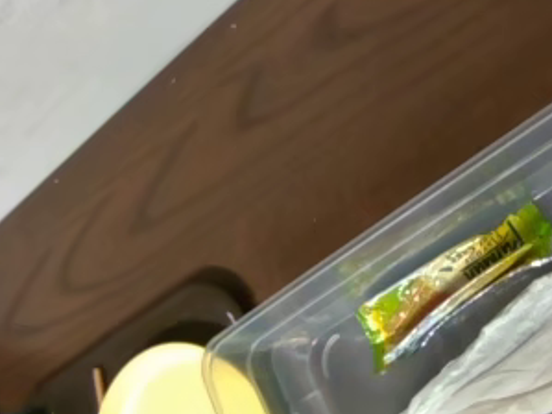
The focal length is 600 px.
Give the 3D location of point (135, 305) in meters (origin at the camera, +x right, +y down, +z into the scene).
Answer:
(-0.118, 0.086, 0.529)

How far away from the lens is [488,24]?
38.3 cm

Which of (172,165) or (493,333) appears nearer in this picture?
(493,333)

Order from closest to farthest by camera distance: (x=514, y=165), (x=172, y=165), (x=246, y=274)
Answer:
(x=514, y=165) → (x=246, y=274) → (x=172, y=165)

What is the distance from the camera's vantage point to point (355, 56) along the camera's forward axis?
0.44 m

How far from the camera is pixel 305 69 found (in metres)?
0.46

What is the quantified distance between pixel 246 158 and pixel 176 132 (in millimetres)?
81

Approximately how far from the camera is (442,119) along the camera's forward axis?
1.288 ft

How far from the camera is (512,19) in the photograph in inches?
14.74

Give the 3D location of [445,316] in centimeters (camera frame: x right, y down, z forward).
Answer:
(10.3, 6.6, 35.0)

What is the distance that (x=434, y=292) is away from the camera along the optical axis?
0.35m

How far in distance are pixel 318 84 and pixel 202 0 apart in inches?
4.89

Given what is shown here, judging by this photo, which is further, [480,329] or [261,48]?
[261,48]

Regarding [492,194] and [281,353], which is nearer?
[492,194]

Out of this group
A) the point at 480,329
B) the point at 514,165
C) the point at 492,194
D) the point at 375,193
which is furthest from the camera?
the point at 375,193

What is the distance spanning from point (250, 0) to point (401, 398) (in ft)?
1.09

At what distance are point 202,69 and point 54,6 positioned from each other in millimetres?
119

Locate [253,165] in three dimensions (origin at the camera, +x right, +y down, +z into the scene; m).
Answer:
(-0.015, -0.032, 0.477)

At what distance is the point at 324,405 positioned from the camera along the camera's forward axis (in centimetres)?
41.0

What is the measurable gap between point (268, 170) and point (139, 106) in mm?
159

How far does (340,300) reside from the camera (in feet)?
1.22

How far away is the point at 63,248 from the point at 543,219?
0.44 metres

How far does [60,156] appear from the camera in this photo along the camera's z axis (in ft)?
1.98
